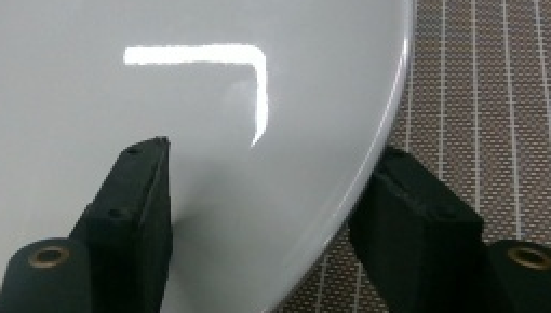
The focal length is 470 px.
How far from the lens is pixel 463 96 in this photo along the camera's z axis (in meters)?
0.21

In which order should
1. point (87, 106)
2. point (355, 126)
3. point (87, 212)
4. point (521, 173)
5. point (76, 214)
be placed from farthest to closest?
point (521, 173) > point (87, 106) > point (76, 214) > point (355, 126) > point (87, 212)

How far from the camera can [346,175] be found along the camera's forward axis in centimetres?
8.6

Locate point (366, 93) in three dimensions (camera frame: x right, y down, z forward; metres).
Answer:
(0.017, -0.012, 0.091)

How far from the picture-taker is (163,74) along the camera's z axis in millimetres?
125

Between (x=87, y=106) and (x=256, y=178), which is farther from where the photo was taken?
(x=87, y=106)

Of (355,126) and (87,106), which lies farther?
(87,106)

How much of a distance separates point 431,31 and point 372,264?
0.17 metres

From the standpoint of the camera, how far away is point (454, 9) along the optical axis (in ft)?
0.76

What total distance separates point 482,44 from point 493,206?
0.262ft

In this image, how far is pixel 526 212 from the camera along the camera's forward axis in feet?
0.58

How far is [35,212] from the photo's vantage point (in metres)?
0.12

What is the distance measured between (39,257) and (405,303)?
0.182ft

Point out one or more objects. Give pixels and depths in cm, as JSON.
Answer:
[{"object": "plate", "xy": [89, 48], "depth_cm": 14.5}, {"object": "brown-and-white striped placemat", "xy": [543, 48], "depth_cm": 21.1}]

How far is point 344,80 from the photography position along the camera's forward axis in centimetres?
9.4

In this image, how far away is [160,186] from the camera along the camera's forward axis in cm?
8.3

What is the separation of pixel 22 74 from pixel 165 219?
0.332ft

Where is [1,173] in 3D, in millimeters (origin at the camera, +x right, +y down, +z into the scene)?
(-81, 5, 130)
